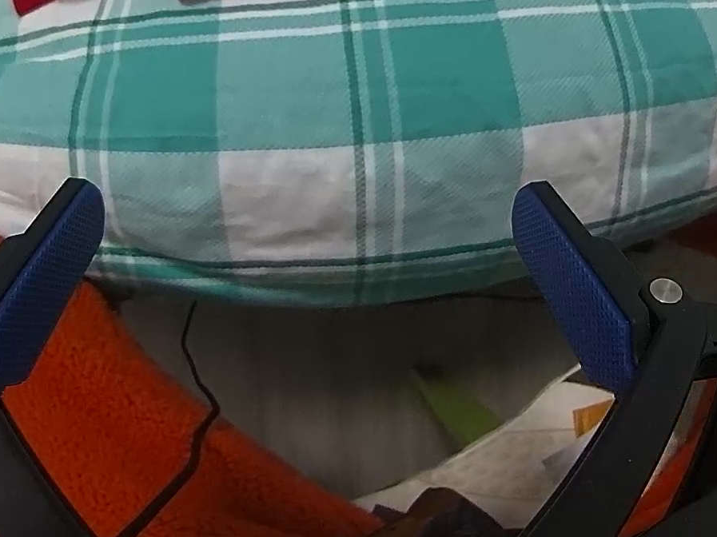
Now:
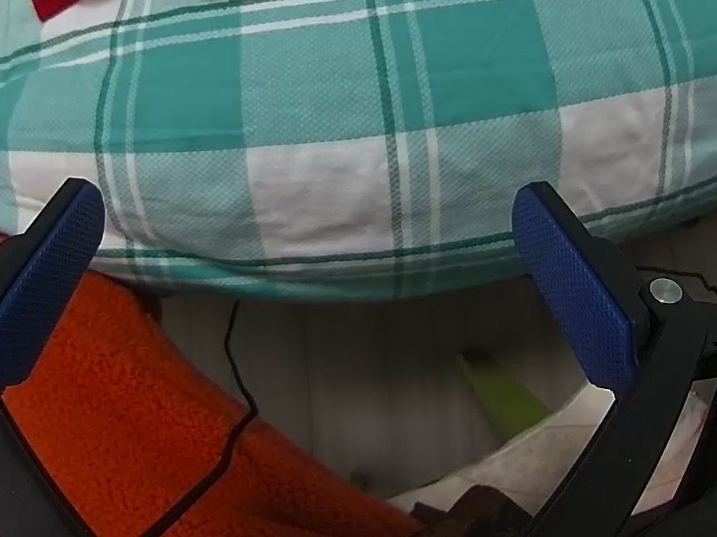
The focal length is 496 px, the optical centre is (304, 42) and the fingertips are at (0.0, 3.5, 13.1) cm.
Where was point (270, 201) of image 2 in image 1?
[239, 204]
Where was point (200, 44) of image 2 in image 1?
[177, 48]
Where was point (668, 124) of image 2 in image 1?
[626, 148]
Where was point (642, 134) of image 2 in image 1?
[600, 157]
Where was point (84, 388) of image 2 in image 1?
[54, 382]
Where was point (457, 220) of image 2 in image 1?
[419, 231]
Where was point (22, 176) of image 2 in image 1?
out of view
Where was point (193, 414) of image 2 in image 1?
[162, 410]
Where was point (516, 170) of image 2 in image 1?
[479, 184]
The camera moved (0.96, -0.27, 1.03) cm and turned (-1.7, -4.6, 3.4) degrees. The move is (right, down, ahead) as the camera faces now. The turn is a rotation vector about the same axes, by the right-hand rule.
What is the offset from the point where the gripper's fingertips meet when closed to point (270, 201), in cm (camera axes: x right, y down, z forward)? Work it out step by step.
Match in image 1: (239, 204)
Lens distortion: too large to triangulate
Depth ≈ 27.2 cm
Right of the camera ≈ -1.9 cm
Down from the camera ≈ 9.0 cm
Offset = (right, down, depth) - fingertips = (-1.9, 9.0, 27.2) - (0.0, 3.5, 13.1) = (-1.9, 5.5, 14.1) cm
If I closed now, would that point be between the fingertips? no
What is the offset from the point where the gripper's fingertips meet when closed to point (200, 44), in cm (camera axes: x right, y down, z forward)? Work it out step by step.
Match in image 1: (177, 48)
Lens distortion: too large to triangulate
Depth ≈ 30.8 cm
Right of the camera = (x - centre x) · depth / focal length = (200 - 304) · 30.8 / 496 = -6.5 cm
Down from the camera = (y - centre y) · depth / focal length = (44 - 42) · 30.8 / 496 = 0.1 cm
Offset = (right, down, depth) - fingertips = (-6.5, 0.1, 30.8) - (0.0, 3.5, 13.1) = (-6.5, -3.4, 17.7) cm
If I closed now, would that point be between the fingertips? no
